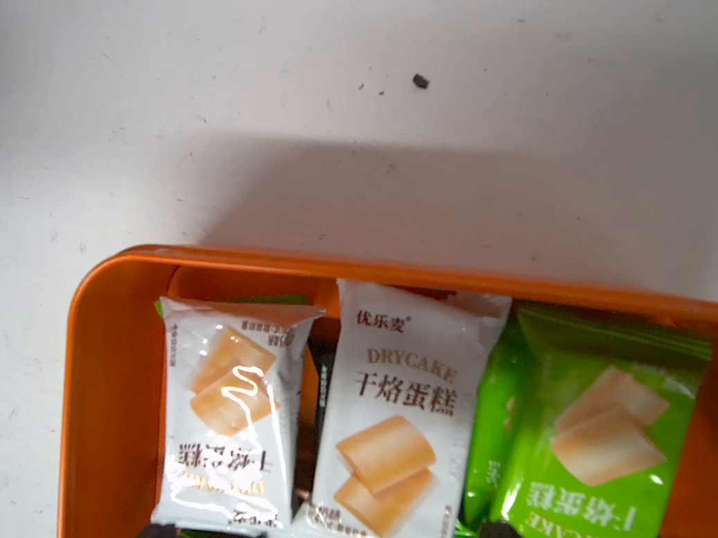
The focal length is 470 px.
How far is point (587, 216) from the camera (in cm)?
16.0
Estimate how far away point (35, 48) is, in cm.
18.8
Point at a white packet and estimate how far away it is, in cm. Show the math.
Location: (235, 346)
Edge pixels: (229, 530), (242, 303)
Size in pixels = sqrt((242 - 229)^2 + (530 - 303)^2) = 227 px
Real size: about 6.6 cm
Depth = focal length * real size / size in pixels = 470 * 6.6 / 227 = 13.7 cm
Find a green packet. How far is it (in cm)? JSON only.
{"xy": [610, 387], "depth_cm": 12.8}
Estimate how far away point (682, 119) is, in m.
0.153
